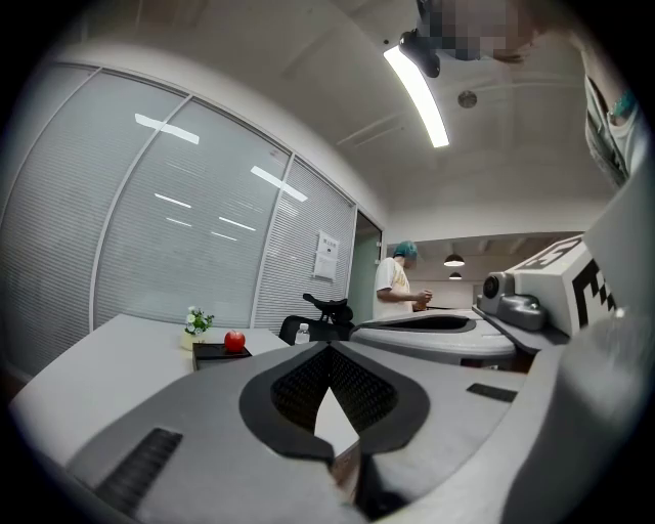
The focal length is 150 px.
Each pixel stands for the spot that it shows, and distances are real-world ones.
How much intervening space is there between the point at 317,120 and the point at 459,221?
2624mm

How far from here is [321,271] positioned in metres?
1.62

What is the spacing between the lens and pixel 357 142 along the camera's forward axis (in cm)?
217.0

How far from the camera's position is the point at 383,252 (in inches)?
106.30

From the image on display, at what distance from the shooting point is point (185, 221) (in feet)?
2.57

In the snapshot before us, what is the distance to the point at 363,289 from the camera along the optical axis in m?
2.64

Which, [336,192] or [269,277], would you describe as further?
[336,192]

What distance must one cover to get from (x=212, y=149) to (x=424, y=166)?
3.34m

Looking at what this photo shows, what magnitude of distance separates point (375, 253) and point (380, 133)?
195.9 cm

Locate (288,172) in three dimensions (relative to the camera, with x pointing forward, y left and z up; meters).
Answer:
(1.343, 0.385, 0.863)

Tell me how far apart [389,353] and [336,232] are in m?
1.80

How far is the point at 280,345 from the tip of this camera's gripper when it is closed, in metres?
0.90

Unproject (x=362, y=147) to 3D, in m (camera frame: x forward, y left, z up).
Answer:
(2.305, -0.606, 1.993)

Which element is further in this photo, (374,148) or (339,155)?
(374,148)

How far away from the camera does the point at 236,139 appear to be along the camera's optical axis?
39.21 inches

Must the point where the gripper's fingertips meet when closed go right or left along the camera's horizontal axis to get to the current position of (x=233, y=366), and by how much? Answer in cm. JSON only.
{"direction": "left", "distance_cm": 5.8}

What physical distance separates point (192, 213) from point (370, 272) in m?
2.54

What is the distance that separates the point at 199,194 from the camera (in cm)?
83.6

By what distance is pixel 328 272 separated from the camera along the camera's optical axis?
1.68 metres

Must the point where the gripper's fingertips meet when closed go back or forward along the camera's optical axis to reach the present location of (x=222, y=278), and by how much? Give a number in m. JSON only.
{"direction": "forward", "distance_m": 0.846}

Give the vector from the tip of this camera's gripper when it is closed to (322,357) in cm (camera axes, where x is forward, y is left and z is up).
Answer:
(-1.5, 1.1, -1.2)

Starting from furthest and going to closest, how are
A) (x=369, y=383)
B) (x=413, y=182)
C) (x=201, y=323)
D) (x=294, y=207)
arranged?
(x=413, y=182) → (x=294, y=207) → (x=201, y=323) → (x=369, y=383)

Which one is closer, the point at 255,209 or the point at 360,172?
the point at 255,209

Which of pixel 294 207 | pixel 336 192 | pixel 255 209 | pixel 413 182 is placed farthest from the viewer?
pixel 413 182

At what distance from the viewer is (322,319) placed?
1152 millimetres

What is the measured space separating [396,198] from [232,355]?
11.339ft

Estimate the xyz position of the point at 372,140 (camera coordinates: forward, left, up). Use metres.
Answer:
(2.191, -0.751, 2.076)
